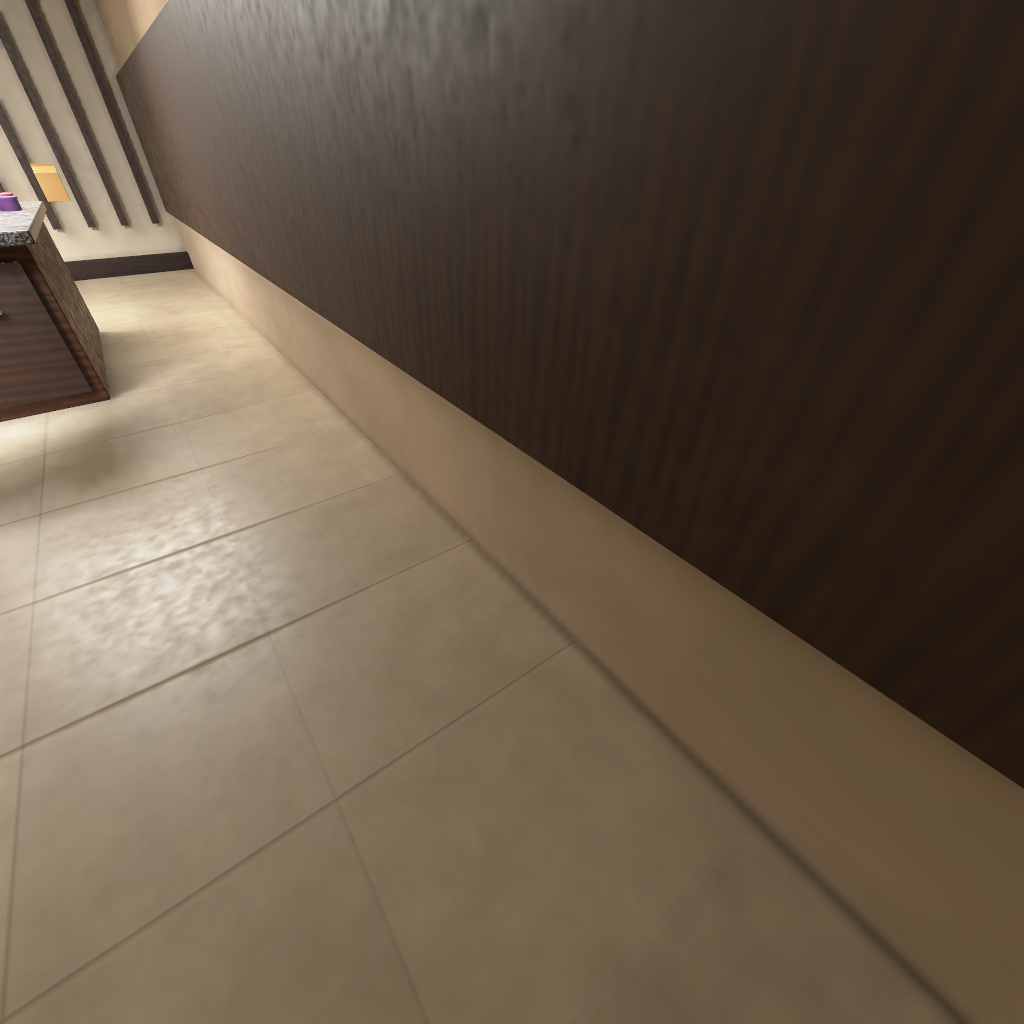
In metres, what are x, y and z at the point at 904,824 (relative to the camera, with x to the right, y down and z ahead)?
(0.656, 0.523, 0.787)

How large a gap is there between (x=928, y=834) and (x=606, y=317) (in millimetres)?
1003

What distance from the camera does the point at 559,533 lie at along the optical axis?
4.330 feet

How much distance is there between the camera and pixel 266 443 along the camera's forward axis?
2450 mm

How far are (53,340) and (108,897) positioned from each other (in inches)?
113.43

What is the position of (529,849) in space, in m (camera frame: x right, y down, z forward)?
(0.039, 0.743, 1.036)

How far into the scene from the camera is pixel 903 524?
57.6 centimetres

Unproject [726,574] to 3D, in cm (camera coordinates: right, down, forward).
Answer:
(37.5, 10.9, 82.3)

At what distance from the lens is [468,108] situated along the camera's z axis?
919mm

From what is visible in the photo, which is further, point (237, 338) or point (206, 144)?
point (237, 338)

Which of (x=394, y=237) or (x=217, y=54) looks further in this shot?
(x=217, y=54)

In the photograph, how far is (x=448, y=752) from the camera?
1.20 meters

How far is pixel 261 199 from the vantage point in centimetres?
226.7

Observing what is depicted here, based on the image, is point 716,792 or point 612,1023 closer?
point 612,1023

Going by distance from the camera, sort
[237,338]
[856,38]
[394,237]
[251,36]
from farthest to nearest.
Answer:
[237,338]
[251,36]
[394,237]
[856,38]

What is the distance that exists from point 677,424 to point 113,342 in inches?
182.22

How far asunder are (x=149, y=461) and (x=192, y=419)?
452mm

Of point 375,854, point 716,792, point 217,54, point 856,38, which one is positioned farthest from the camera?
point 217,54

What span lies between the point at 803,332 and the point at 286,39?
5.989 ft

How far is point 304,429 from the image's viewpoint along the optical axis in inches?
101.33

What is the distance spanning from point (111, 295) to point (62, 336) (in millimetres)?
3076

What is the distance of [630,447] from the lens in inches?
35.36

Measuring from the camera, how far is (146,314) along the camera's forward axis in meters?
4.32
